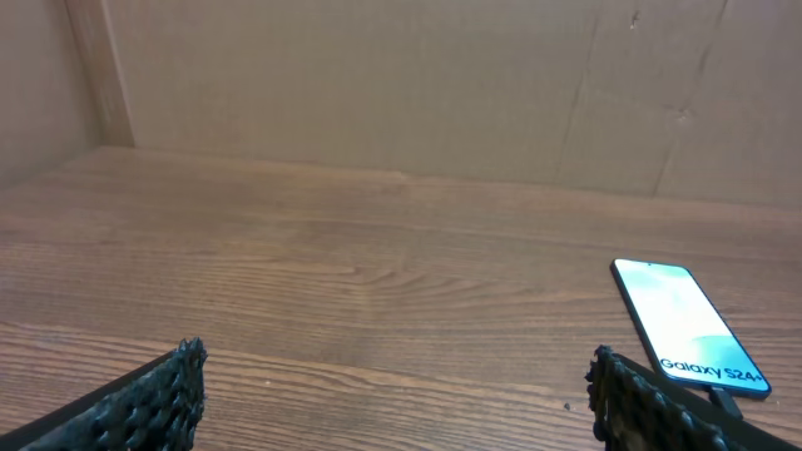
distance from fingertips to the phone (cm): 32.5
